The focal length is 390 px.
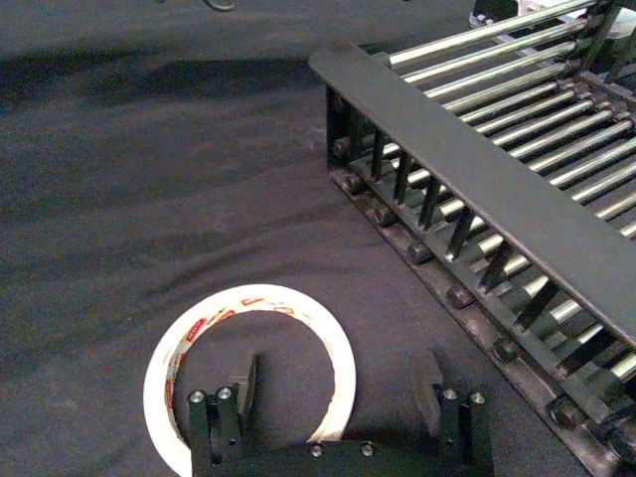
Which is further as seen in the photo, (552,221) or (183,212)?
(183,212)

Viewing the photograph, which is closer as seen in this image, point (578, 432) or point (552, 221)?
point (552, 221)

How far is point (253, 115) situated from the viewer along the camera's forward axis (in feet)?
1.062

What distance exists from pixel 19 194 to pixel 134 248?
111 millimetres

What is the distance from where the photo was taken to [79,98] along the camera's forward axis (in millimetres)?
352

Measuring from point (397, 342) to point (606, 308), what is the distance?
0.335ft

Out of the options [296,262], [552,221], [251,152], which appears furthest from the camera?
[251,152]

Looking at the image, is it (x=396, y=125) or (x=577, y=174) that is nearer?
(x=396, y=125)

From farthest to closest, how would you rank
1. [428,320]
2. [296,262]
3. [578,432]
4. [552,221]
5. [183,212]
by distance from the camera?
1. [183,212]
2. [296,262]
3. [428,320]
4. [578,432]
5. [552,221]

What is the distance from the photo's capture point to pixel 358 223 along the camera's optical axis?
0.242 metres

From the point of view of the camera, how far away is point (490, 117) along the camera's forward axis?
297mm

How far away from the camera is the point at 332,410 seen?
0.528ft

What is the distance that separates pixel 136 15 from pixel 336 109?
0.395 meters

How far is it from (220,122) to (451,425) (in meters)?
0.274

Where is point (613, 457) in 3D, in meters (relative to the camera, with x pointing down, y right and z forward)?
(0.082, 0.112, 0.149)

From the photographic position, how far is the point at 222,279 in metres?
0.218

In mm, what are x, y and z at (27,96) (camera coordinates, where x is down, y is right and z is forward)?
(-136, -270, 358)

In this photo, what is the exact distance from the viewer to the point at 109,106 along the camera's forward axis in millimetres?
341

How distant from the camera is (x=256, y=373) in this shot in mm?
183

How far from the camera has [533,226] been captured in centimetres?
12.0

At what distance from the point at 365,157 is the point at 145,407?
0.182 metres

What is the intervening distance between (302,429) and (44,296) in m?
0.161

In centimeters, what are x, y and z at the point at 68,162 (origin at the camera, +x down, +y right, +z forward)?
(-6.2, -19.0, 29.2)
